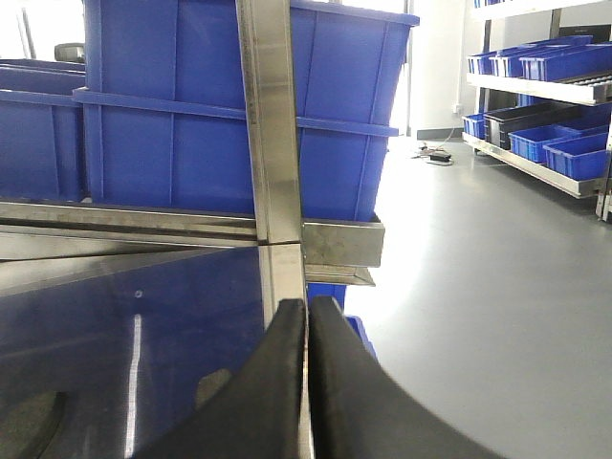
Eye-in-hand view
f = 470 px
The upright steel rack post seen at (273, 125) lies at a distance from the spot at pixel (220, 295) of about 229 millimeters.
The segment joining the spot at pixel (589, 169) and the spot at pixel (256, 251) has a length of 2941 millimeters.
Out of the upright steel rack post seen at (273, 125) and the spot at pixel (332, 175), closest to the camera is the upright steel rack post seen at (273, 125).
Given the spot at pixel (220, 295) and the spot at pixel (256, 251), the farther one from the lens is the spot at pixel (256, 251).
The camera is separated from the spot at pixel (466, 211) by 3083 millimeters.
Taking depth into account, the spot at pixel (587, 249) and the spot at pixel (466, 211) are 761 millimeters apart.
